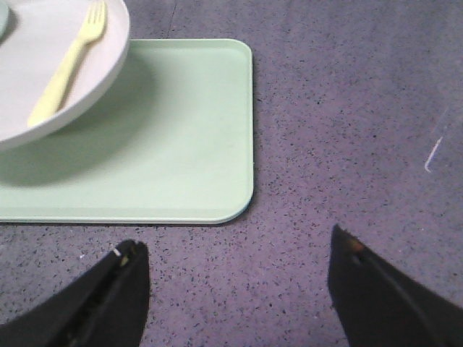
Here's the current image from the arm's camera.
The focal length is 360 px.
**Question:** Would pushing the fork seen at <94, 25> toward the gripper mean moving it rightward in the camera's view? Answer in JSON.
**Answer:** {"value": "yes"}

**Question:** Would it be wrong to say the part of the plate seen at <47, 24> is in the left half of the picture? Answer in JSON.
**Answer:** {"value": "no"}

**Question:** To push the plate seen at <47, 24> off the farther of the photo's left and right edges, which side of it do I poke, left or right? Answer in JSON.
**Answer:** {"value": "left"}

